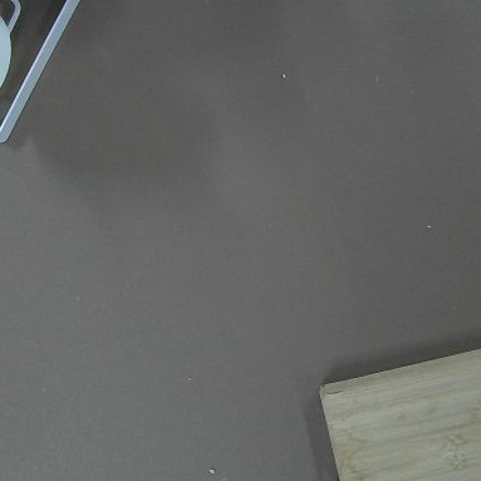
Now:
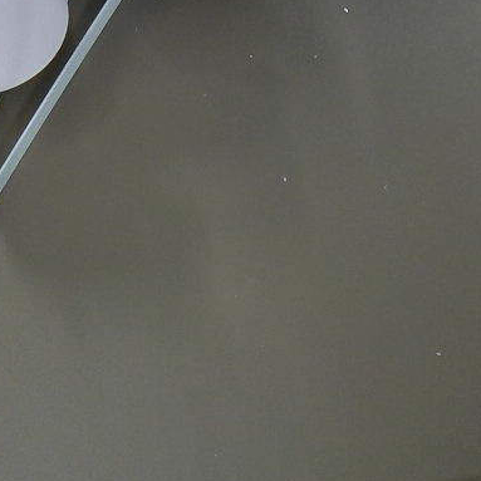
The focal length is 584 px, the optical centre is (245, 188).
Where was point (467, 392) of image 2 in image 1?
[456, 260]
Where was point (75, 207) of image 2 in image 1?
[95, 110]
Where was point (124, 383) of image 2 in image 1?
[148, 264]
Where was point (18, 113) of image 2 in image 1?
[37, 27]
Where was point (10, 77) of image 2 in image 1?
out of view
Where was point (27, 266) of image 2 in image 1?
[55, 165]
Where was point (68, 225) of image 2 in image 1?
[90, 126]
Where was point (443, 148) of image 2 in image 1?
[430, 41]
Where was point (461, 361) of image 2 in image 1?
[450, 232]
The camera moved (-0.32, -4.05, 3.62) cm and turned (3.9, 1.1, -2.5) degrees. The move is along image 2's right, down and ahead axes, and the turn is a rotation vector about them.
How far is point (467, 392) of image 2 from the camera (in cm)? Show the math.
Same point in image 1: (456, 260)
Lens distortion: small
Corrected for the turn = (456, 260) rotated by (-3.9, -1.1, 2.5) degrees = (441, 309)
Parallax in y = 309 − 392 = -83 px
Pixels from centre = 309 − 188 = 121 px
Depth = (focal length × move down − pixels from centre × move ahead) ÷ parallax = (584 × (-4.05) − 121 × 3.62) ÷ (-83) = (-2365.2 − 438.02) ÷ (-83) = -2803.22 ÷ (-83) = 33.8 cm
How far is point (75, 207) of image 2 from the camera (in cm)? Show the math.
Same point in image 1: (95, 110)
Lens distortion: small
Corrected for the turn = (95, 110) rotated by (-3.9, -1.1, 2.5) degrees = (87, 143)
Parallax in y = 143 − 207 = -64 px
Pixels from centre = 143 − 188 = -45 px
Depth = (focal length × move down − pixels from centre × move ahead) ÷ parallax = (584 × (-4.05) − (-45) × 3.62) ÷ (-64) = (-2365.2 − (-162.9)) ÷ (-64) = -2202.3 ÷ (-64) = 34.4 cm
